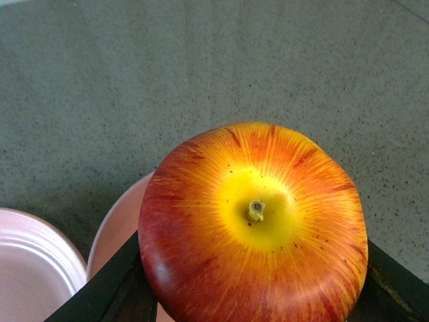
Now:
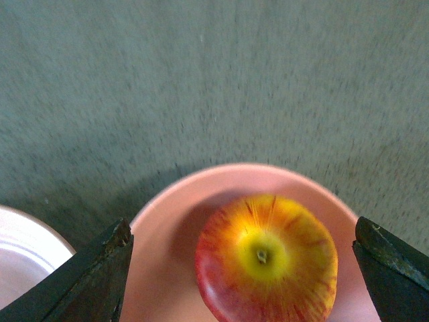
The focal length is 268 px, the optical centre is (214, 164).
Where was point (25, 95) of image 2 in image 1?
[23, 118]
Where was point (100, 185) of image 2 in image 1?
[90, 189]
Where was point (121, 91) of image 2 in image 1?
[107, 109]
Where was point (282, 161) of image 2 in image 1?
hidden
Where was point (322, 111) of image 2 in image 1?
[284, 113]
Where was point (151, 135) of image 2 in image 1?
[134, 144]
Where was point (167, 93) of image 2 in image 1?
[146, 108]
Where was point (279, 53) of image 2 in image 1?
[245, 66]
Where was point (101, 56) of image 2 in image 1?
[88, 80]
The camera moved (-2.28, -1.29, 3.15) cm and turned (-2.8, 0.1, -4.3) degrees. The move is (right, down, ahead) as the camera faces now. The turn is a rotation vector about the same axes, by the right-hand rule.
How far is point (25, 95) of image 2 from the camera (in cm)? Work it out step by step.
Same point in image 1: (23, 118)
Lens distortion: small
With the camera's turn undone = (23, 118) rotated by (2.8, -0.1, 4.3) degrees = (25, 90)
Disparity in y = 90 - 95 = -5 px, too small to triangulate
Estimated depth: about 22.8 cm
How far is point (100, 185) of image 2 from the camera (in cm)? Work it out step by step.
Same point in image 1: (90, 189)
Lens distortion: small
With the camera's turn undone = (90, 189) rotated by (2.8, -0.1, 4.3) degrees = (89, 167)
Disparity in y = 167 - 185 = -18 px
Pixels from centre = 167 - 164 = 3 px
Depth = (focal length * move down - pixels from centre * move ahead) / disparity = (268 * (-1.29) - 3 * 3.15) / (-18) = (-345.72 - 9.45) / (-18) = -355.17 / (-18) = 19.7 cm
